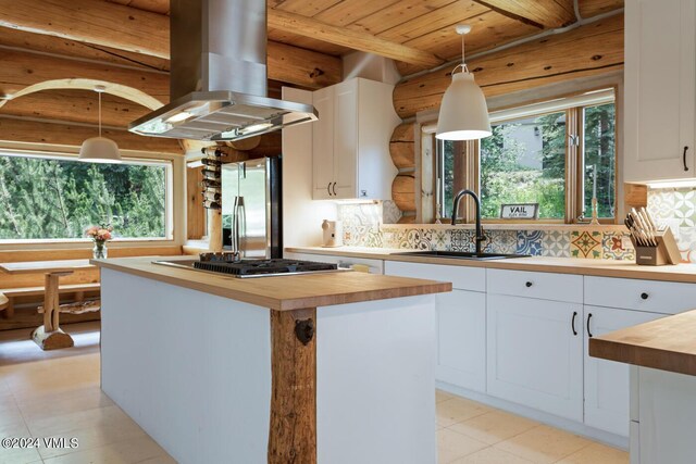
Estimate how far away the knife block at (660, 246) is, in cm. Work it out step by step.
Opposite edges: (635, 257), (678, 247)
Physical size ≈ 22.9 cm
Size in pixels = √((678 − 635)² + (257 − 247)²) = 44 px
Focal length ≈ 530 px
Distance from the camera = focal length × physical size / size in pixels = 530 × 22.9 / 44 = 275.8 cm
